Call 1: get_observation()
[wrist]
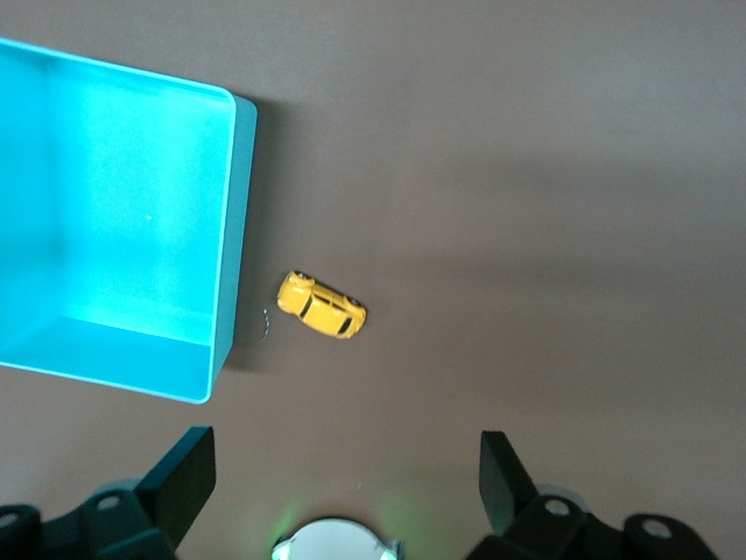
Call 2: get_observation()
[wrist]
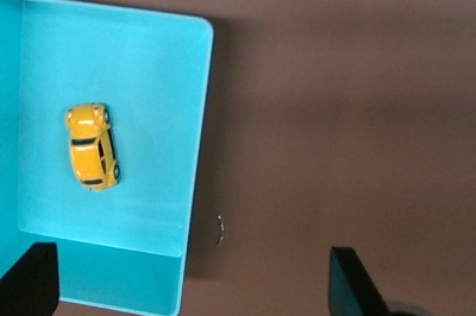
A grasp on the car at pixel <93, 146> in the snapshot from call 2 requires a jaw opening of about 0.049 m.
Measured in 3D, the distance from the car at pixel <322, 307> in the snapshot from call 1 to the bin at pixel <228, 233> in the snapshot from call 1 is 0.133 m.
